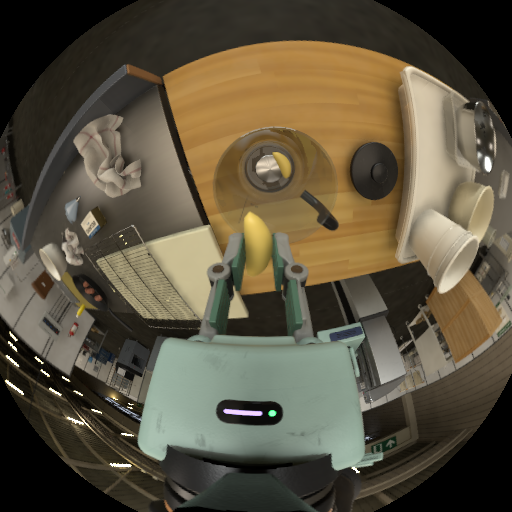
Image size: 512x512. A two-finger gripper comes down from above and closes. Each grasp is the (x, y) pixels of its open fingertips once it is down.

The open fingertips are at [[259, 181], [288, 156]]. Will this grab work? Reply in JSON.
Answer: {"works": true}

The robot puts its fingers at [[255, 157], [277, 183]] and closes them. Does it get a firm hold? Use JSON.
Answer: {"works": true}

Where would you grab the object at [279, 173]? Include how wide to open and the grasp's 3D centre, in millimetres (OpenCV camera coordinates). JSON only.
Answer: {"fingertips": [[252, 176], [291, 159]], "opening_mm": 90, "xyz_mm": [34, -186, 323]}

